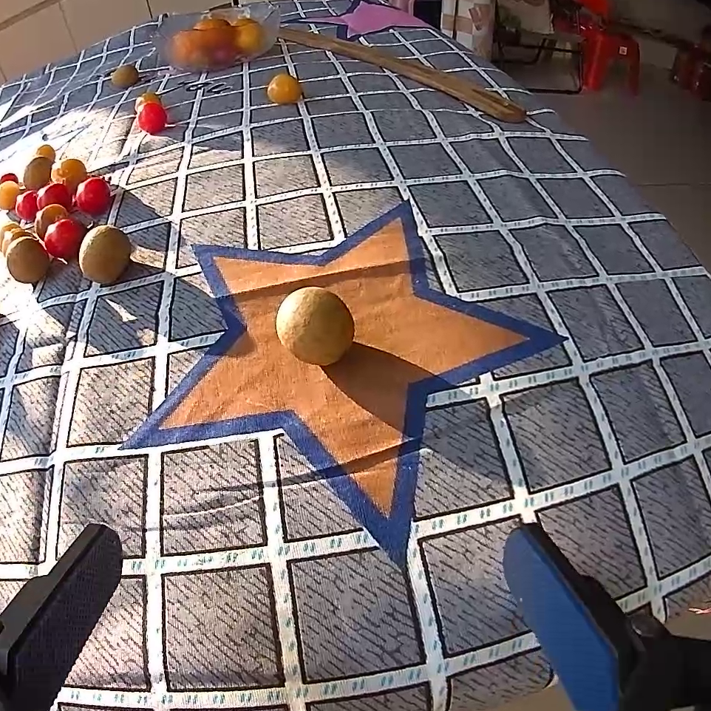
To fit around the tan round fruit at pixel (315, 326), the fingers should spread 2.7 cm.
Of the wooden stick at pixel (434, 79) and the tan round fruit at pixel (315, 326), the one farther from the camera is the wooden stick.
